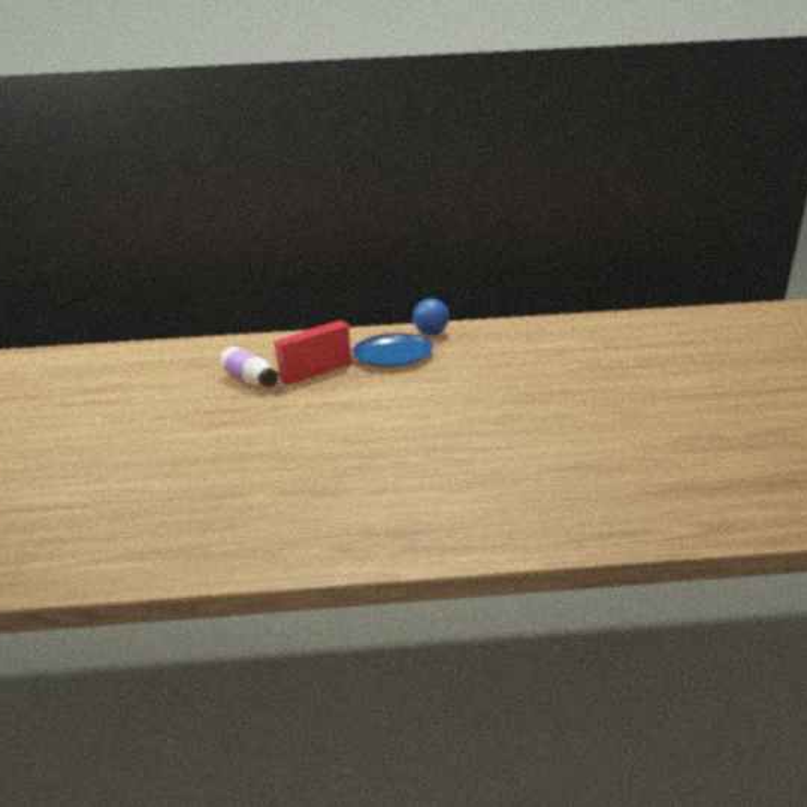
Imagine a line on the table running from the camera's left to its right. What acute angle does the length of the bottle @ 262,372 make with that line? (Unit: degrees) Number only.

45

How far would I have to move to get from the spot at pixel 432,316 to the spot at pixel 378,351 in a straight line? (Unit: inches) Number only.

5

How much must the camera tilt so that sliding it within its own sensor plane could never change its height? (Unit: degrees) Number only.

63

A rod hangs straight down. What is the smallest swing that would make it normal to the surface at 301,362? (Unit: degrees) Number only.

90

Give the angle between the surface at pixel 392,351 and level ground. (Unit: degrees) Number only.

0

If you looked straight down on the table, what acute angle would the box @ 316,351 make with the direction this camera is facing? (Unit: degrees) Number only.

56

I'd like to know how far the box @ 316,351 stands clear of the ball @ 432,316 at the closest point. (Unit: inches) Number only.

6

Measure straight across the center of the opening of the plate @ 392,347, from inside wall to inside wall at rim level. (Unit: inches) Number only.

5

